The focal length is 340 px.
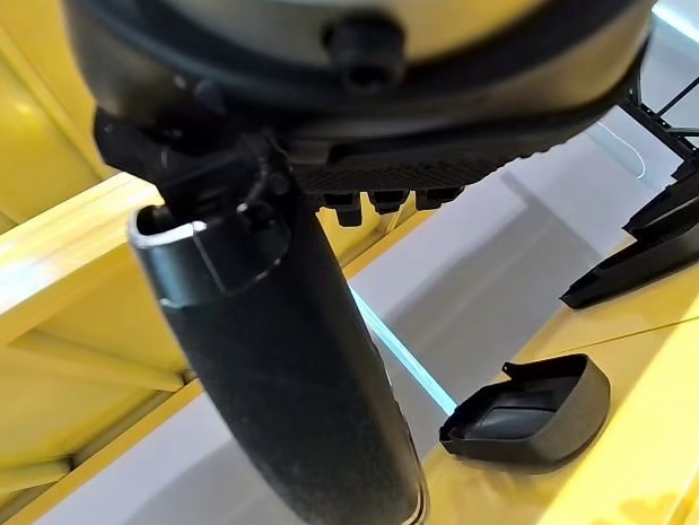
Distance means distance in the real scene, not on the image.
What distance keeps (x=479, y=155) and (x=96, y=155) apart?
2.017 feet

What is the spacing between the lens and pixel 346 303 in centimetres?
7.0

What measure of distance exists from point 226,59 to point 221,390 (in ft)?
0.180

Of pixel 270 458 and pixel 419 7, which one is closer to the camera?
pixel 419 7

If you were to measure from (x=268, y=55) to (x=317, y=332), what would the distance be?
0.146ft

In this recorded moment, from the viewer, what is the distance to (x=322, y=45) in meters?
0.047

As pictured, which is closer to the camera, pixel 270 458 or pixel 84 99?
pixel 270 458

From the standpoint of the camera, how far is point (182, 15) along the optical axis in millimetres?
44

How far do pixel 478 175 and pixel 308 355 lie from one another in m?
0.051

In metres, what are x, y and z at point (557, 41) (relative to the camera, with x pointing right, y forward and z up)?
(0.028, 0.047, 0.030)

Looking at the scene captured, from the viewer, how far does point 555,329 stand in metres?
0.581

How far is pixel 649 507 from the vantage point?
21.7cm

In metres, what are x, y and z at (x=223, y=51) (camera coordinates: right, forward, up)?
(-0.017, 0.047, 0.028)

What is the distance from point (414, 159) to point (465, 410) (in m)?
0.534

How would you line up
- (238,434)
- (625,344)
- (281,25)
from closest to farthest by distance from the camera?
(281,25), (238,434), (625,344)

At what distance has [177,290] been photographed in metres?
0.056

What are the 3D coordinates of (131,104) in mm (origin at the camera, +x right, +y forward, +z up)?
(-34, 53, 24)

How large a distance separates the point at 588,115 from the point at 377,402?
69 mm

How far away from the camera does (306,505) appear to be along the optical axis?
0.256ft

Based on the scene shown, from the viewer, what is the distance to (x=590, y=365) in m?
0.334

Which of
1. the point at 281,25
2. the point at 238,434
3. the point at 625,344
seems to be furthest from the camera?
the point at 625,344

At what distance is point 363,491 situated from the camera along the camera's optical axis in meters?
0.079

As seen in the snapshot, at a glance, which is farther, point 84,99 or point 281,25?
point 84,99
